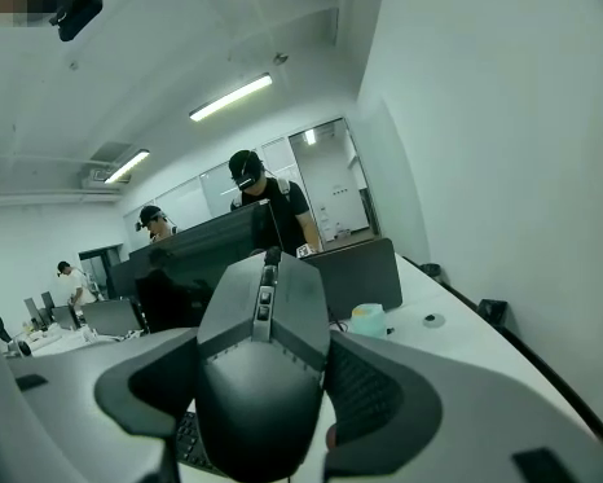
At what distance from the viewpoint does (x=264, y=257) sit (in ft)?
0.354

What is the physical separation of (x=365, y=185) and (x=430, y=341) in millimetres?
2732

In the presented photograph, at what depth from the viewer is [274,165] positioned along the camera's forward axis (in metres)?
2.851

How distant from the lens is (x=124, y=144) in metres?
2.660

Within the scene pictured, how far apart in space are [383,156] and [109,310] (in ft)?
10.167

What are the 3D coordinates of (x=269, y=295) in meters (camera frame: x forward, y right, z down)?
(0.090, -0.015, 0.026)

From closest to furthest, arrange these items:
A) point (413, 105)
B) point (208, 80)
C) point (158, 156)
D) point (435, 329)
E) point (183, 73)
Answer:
point (435, 329)
point (413, 105)
point (183, 73)
point (208, 80)
point (158, 156)

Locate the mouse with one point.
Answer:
(263,381)

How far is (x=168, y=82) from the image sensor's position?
70.78 inches

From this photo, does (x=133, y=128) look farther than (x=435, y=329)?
Yes

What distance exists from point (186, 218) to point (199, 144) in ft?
4.437

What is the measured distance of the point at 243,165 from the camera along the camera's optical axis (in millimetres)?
972

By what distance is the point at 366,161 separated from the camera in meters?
2.702

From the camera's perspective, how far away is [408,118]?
58.95 inches

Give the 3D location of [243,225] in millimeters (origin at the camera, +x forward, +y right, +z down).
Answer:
(532, -161, -44)

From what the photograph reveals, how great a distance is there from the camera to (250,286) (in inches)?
3.68

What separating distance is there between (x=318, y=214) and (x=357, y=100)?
69.09 inches

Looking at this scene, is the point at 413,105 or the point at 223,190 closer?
the point at 413,105
